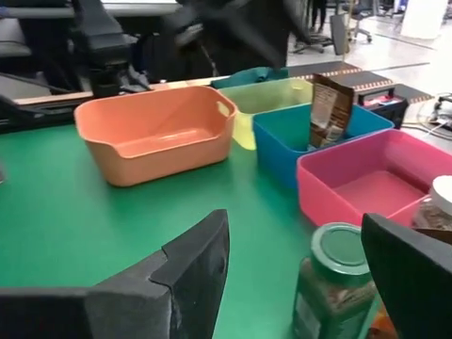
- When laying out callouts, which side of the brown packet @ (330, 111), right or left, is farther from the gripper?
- right
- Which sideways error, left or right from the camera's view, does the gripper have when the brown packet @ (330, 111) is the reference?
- left
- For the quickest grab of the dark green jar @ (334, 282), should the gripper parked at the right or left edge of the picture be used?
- right
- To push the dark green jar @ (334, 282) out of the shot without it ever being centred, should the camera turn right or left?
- left
